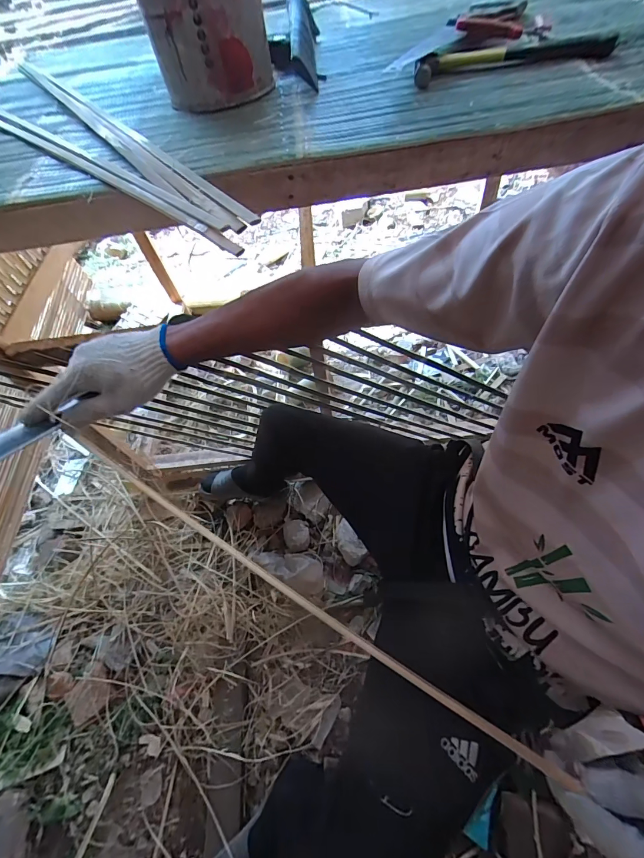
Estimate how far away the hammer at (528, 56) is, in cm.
54.1
